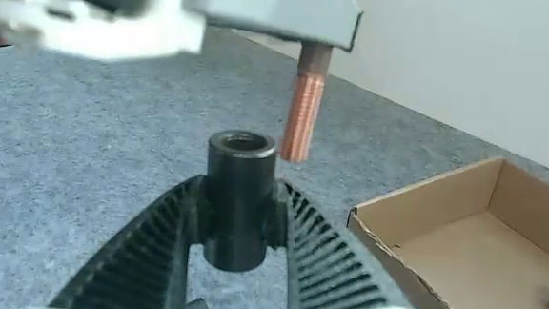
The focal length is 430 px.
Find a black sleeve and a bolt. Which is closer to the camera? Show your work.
Black sleeve: pixel (239, 197), depth ~ 10.9 cm
Bolt: pixel (315, 72), depth ~ 13.6 cm
Depths: 10.9 < 13.6
Closer: black sleeve
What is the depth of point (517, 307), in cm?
26.8
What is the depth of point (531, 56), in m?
0.411
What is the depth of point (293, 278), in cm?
8.7
